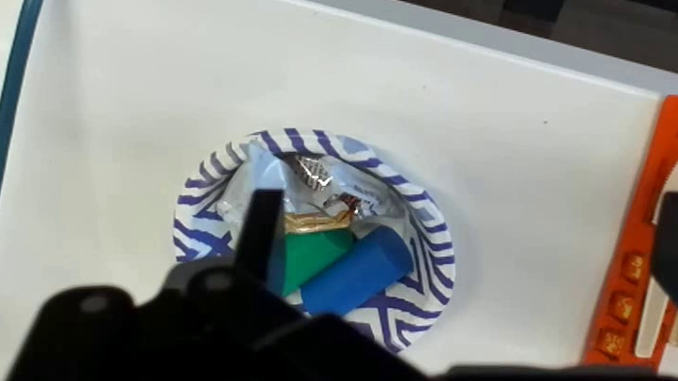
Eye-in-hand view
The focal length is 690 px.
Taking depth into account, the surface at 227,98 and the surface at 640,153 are 21.1 centimeters apart.
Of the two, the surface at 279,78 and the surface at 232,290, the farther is the surface at 279,78.
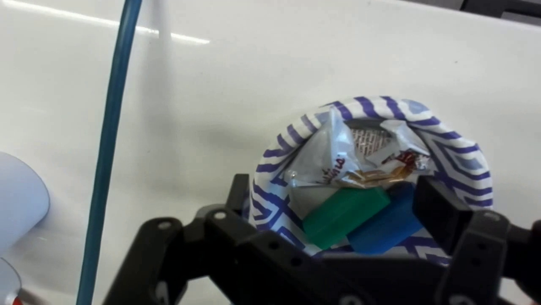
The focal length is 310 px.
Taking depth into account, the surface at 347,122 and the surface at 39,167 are 25.6 centimeters apart.
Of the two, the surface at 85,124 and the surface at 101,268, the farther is the surface at 101,268.
